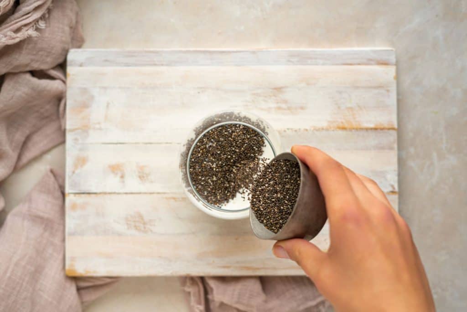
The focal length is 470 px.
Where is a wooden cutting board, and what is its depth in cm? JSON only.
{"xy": [154, 130], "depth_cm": 55.1}
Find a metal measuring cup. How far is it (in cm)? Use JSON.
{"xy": [302, 209], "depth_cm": 37.8}
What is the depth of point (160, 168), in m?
0.550
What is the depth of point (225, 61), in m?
0.552
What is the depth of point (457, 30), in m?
0.586
